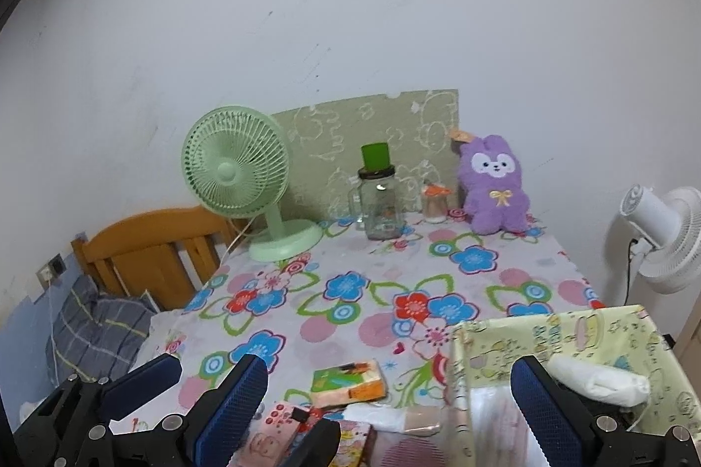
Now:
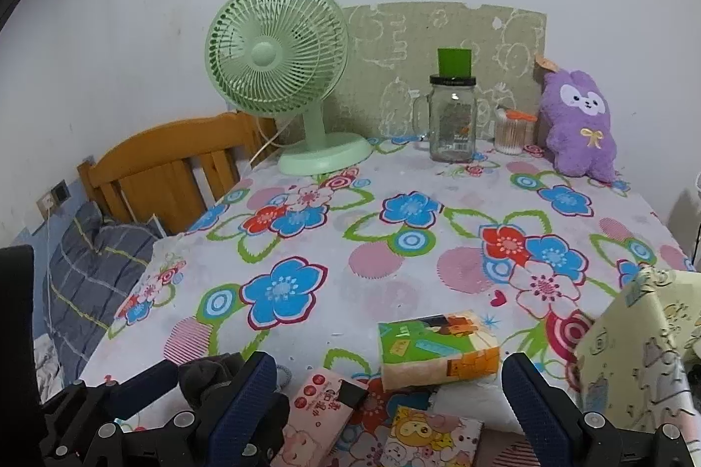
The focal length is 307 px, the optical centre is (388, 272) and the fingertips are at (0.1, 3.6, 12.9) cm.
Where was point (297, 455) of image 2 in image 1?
[268, 450]
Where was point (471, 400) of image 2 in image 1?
[365, 412]
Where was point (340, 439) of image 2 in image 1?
[293, 441]
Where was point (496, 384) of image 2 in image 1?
[384, 403]
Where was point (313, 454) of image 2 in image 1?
[276, 449]
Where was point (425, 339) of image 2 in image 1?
[336, 377]
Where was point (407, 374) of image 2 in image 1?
[325, 398]
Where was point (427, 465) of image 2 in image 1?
[338, 449]
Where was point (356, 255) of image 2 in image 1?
[305, 326]
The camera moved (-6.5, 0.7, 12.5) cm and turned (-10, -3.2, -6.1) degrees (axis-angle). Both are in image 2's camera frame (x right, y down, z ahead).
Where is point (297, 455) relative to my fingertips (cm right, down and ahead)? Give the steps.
Same point in image 1: (268, 450)
Lens distortion: too large to triangulate
Depth ≈ 15.1 cm
Right of the camera ≈ -5.3 cm
Down from the camera ≈ 10.8 cm
Offset = (right, down, depth) - fingertips = (-5.3, 10.8, 15.1) - (0.1, 3.6, 12.9) = (-5.4, 7.2, 2.2) cm
If I closed now, would that point be between the fingertips? no
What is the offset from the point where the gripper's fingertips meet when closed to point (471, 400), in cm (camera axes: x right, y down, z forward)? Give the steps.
Same point in image 1: (365, 412)
Lens distortion: too large to triangulate
Depth ≈ 16.4 cm
Right of the camera ≈ 4.9 cm
Down from the camera ≈ 7.5 cm
Offset = (right, down, depth) - fingertips = (4.9, 7.5, 16.4) - (0.1, 3.6, 12.9) = (4.8, 3.9, 3.5) cm
If I closed now, would that point be between the fingertips? no
